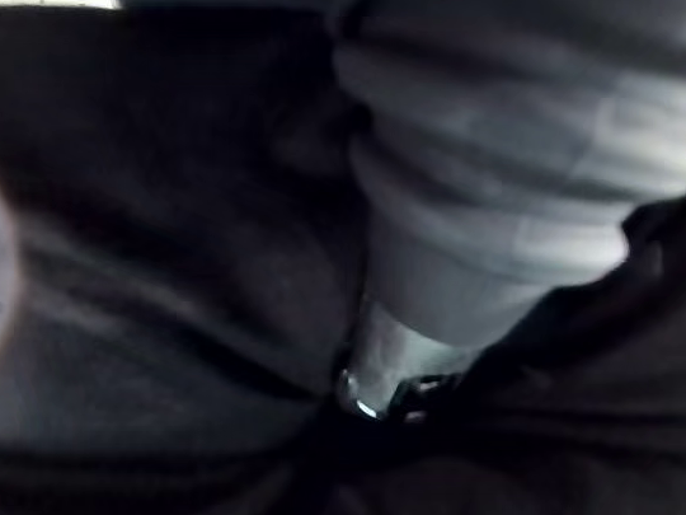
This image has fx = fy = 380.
Q: depth of pixel (75, 286)
(in millimeters) Number only.
A: 89
Q: How far from the camera would you say pixel (644, 399) is in millimeters? Number only.
A: 88
Q: Say the depth of pixel (408, 410). (in millimeters) Number only.
A: 91
